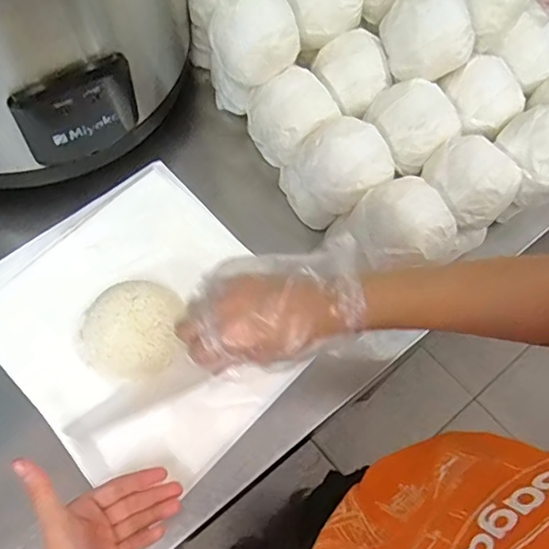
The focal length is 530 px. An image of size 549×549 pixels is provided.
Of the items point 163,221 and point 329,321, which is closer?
point 329,321

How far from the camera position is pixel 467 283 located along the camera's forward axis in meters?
0.379

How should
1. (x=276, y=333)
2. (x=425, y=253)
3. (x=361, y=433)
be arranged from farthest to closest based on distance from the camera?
(x=361, y=433), (x=425, y=253), (x=276, y=333)

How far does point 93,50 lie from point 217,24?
12.2 cm

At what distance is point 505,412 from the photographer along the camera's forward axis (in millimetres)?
1327

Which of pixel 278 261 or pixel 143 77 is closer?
pixel 278 261

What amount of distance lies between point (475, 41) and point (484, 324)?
1.024ft

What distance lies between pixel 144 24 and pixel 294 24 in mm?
147

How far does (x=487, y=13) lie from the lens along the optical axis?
53.8cm

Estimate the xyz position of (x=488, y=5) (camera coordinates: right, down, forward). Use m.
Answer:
(0.202, -0.253, 0.535)

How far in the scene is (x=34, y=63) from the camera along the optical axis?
48.5 cm

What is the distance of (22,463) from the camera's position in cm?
34.1

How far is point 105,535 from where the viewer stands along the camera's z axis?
1.246ft

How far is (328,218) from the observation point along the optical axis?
1.757 ft

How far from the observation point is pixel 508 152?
0.516 m

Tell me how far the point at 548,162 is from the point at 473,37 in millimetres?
140

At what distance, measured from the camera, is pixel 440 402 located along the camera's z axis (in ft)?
4.312

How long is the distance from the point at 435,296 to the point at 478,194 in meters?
0.149

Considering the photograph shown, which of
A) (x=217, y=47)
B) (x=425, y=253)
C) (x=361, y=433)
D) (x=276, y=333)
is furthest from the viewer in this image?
(x=361, y=433)

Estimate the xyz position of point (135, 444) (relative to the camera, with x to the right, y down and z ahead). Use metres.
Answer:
(-0.122, 0.149, 0.444)

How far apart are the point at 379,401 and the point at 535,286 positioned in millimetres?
992

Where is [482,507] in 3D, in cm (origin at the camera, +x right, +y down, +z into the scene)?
(9.6, 10.7, 24.1)

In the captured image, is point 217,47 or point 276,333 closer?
point 276,333
